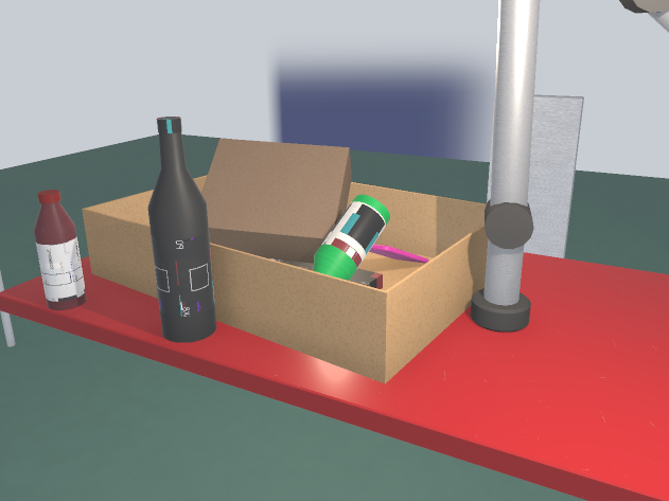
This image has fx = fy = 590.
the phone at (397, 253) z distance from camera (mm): 957
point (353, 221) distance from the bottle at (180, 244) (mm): 257
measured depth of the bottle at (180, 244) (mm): 767
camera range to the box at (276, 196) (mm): 972
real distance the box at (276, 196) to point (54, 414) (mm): 1365
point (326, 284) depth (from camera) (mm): 729
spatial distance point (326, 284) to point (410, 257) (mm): 300
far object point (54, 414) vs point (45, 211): point (54, 414)
